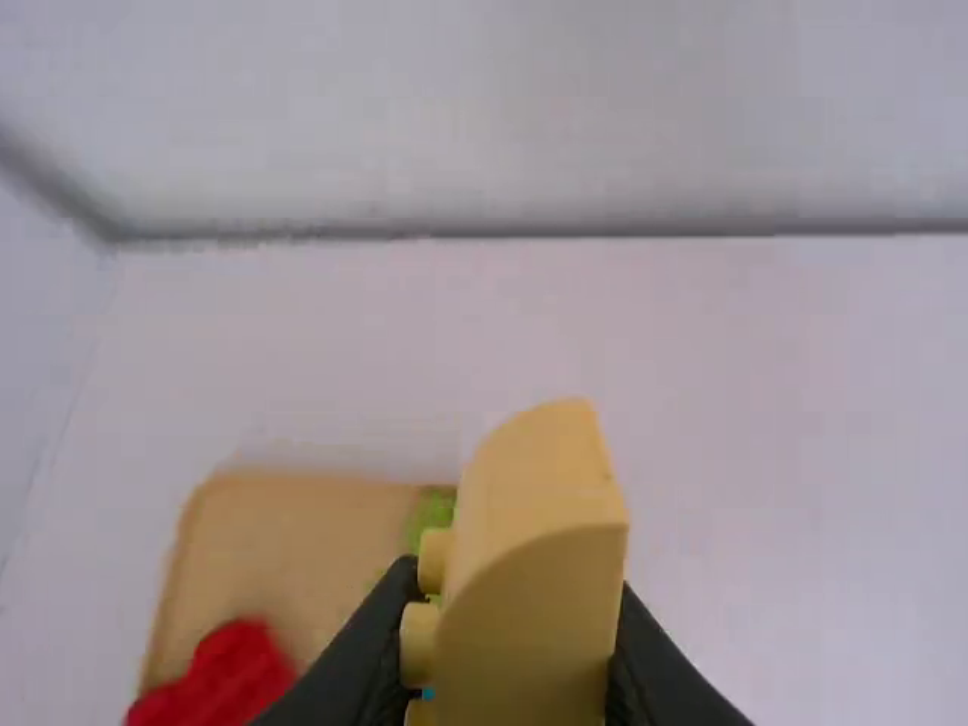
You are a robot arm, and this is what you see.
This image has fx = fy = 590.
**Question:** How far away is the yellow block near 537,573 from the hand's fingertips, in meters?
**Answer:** 0.037 m

